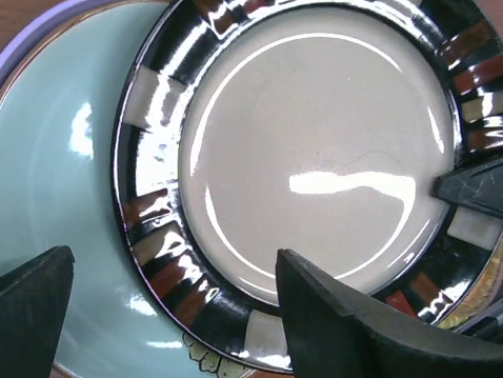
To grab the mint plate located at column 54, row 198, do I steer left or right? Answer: left
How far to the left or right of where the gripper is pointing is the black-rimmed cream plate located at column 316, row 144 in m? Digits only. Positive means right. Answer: +0.072
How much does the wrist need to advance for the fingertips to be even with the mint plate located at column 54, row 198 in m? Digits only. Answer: 0.029
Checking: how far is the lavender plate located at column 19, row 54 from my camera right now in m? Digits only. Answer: 0.165
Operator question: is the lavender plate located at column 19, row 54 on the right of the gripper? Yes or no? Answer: No.
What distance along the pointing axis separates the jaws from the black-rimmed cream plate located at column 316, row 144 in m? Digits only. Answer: 0.081
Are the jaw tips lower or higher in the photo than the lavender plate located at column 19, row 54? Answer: Lower.
